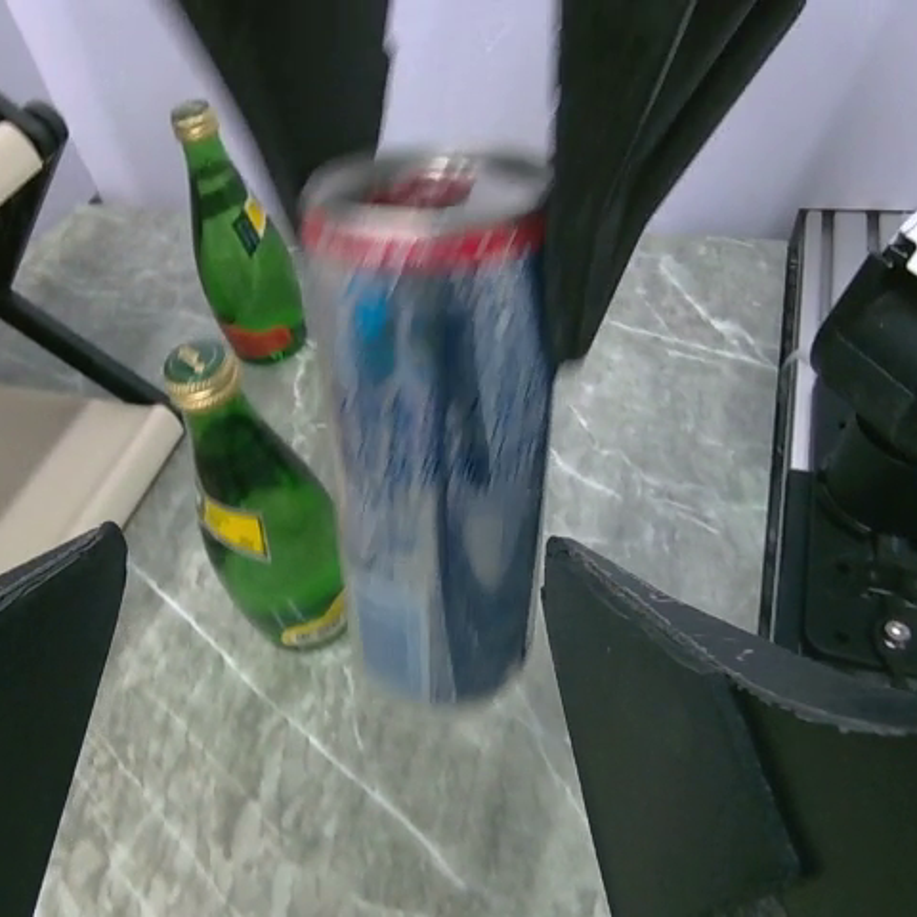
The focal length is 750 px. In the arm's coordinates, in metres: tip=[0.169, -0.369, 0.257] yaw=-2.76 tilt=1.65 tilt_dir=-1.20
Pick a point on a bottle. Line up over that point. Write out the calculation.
Bottle: at (245, 268)
Where the gripper would land: (450, 890)
Error right in the picture ≈ -0.106 m
Error up in the picture ≈ 0.359 m
Picture right, in the arm's axes = (cos(yaw), sin(yaw)) = (cos(-2.76), sin(-2.76)) = (-0.928, -0.372)
Picture up, in the arm's axes = (-sin(yaw), cos(yaw)) = (0.372, -0.928)
Move = error right × picture right + error up × picture up = -0.106 × (-0.928, -0.372) + 0.359 × (0.372, -0.928) = (0.232, -0.294) m
Goal = tip + move = (0.169, -0.369) + (0.232, -0.294) = (0.401, -0.663) m
Distance to move = √(0.232² + (-0.294)²) = 0.375 m
Already lined up (within 0.02 m)? 0.375 ≥ 0.02, so no
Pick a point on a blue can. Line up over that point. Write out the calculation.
Blue can: at (421, 243)
Where the gripper would land: (450, 890)
Error right in the picture ≈ 0.026 m, after correcting for the viewing angle (in raw pixels, the point is left of the landing spot)
Error up in the picture ≈ 0.022 m
Picture right, in the arm's axes = (cos(yaw), sin(yaw)) = (cos(-2.76), sin(-2.76)) = (-0.928, -0.372)
Picture up, in the arm's axes = (-sin(yaw), cos(yaw)) = (0.372, -0.928)
Move = error right × picture right + error up × picture up = 0.026 × (-0.928, -0.372) + 0.022 × (0.372, -0.928) = (-0.016, -0.030) m
Goal = tip + move = (0.169, -0.369) + (-0.016, -0.030) = (0.153, -0.399) m
Distance to move = √((-0.016)² + (-0.030)²) = 0.034 m
Already lined up (within 0.02 m)? 0.034 ≥ 0.02, so no
